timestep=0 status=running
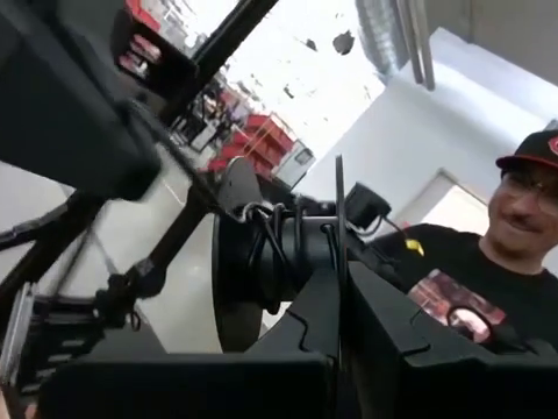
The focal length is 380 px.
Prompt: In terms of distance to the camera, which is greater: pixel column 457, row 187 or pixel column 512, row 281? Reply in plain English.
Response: I'd go with pixel column 457, row 187.

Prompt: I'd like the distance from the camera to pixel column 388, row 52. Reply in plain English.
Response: The camera is 3.57 m from pixel column 388, row 52.

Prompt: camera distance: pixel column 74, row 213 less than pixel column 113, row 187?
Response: No.

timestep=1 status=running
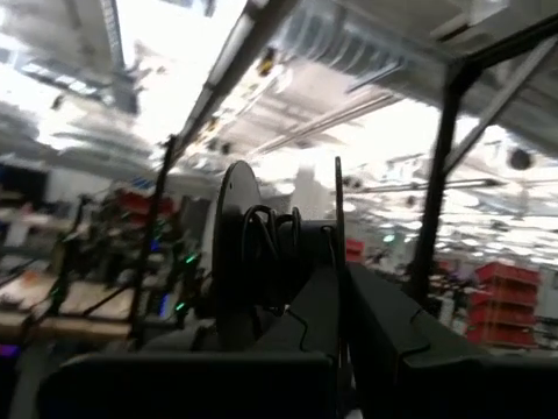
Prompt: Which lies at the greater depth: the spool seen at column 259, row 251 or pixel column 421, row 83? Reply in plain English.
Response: Looks like pixel column 421, row 83.

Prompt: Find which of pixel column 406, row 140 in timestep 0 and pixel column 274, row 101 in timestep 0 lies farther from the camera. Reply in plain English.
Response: Pixel column 274, row 101 in timestep 0, by depth.

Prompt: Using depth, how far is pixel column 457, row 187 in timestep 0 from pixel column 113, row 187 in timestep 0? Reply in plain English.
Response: About 3.70 m.

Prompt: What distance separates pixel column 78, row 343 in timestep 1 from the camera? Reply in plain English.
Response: Its depth is about 1.81 m.

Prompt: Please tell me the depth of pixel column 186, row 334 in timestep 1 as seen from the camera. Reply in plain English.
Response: Looks like 2.13 m.

